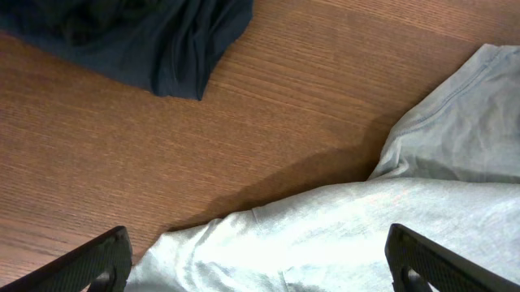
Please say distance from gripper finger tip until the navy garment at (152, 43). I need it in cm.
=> 16.8 cm
